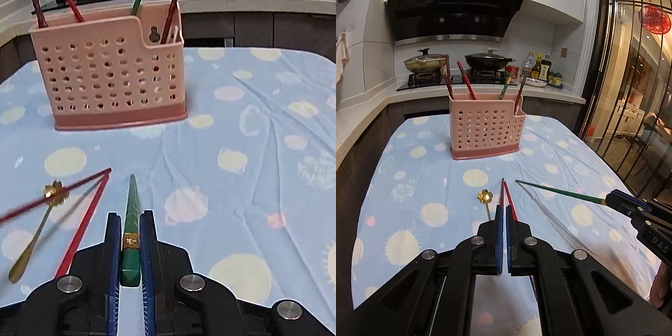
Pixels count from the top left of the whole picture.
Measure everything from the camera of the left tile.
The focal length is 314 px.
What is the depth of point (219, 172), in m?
0.318
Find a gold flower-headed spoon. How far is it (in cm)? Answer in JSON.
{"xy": [22, 263], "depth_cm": 25.6}
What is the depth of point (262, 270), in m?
0.220
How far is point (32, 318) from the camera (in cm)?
6.1
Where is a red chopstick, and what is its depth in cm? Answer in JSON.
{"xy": [8, 215], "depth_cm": 30.6}
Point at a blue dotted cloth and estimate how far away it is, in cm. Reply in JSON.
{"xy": [281, 185], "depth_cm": 28.8}
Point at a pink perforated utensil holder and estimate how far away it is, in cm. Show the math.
Location: (112, 74)
Endpoints: (44, 85), (183, 59)
Apparent span = √((183 − 44)² + (85 − 59)²) = 141 px
Actual span ≈ 18.0 cm
Distance = focal length × actual span / apparent span = 314 × 18.0 / 141 = 40.1 cm
